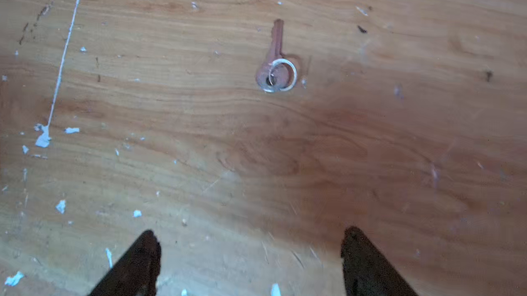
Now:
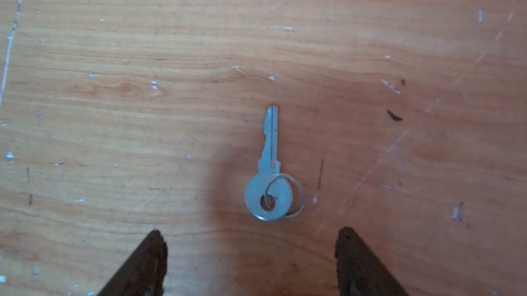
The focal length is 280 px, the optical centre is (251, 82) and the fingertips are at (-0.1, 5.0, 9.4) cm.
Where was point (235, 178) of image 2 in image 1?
[249, 66]
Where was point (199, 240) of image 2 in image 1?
[221, 105]
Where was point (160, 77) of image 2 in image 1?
out of view
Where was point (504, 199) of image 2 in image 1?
[428, 82]
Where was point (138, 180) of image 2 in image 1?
[179, 67]
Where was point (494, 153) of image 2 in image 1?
[425, 55]
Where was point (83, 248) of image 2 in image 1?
[138, 110]
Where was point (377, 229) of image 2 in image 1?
[343, 100]
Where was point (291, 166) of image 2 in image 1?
[289, 59]
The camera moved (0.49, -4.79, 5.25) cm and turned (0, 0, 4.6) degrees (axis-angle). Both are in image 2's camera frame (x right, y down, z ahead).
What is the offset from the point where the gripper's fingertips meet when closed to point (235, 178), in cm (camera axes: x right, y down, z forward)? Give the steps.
Match in image 1: (249, 66)
Lens distortion: small
Without the rotation = (249, 66) rotated by (0, 0, -4.6) degrees = (248, 66)
Disparity in y = 66 − 178 = -112 px
Pixels from centre = 66 − 82 = -16 px
Depth = (focal length × move down − pixels from centre × move ahead) ÷ disparity = (280 × (-4.79) − (-16) × 5.25) ÷ (-112) = (-1341.2 − (-84)) ÷ (-112) = -1257.2 ÷ (-112) = 11.2 cm
Right of the camera ≈ -0.6 cm
Down from the camera ≈ 3.6 cm
Offset = (right, down, depth) − fingertips = (-0.6, 3.6, 11.2) − (-0.1, 5.0, 9.4) = (-0.5, -1.4, 1.8) cm
Between the fingers? no
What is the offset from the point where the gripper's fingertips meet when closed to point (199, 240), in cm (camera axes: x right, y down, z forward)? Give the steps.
Match in image 1: (221, 105)
Lens distortion: small
Without the rotation = (221, 105) rotated by (0, 0, -4.6) degrees = (223, 107)
Disparity in y = 107 − 240 = -133 px
Pixels from centre = 107 − 82 = 25 px
Depth = (focal length × move down − pixels from centre × move ahead) ÷ disparity = (280 × (-4.79) − 25 × 5.25) ÷ (-133) = (-1341.2 − 131.25) ÷ (-133) = -1472.45 ÷ (-133) = 11.1 cm
Right of the camera ≈ -2.0 cm
Down from the camera ≈ 5.9 cm
Offset = (right, down, depth) − fingertips = (-2.0, 5.9, 11.1) − (-0.1, 5.0, 9.4) = (-1.9, 0.9, 1.7) cm
Between the fingers? maybe
